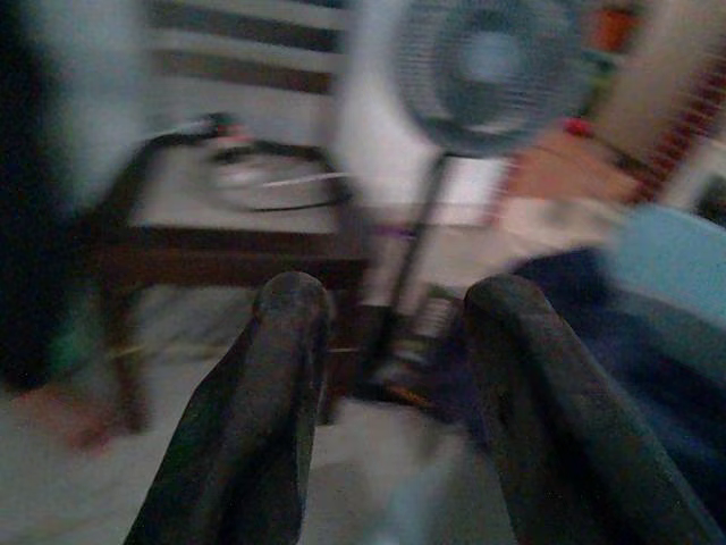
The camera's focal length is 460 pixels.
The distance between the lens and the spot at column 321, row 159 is 95.5 cm.
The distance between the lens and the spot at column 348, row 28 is 90.8 cm.
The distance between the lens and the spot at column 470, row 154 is 68.1 cm.
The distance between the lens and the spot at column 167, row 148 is 86.5 cm.
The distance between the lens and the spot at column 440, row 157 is 81.1 cm.
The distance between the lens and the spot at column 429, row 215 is 89.9 cm.
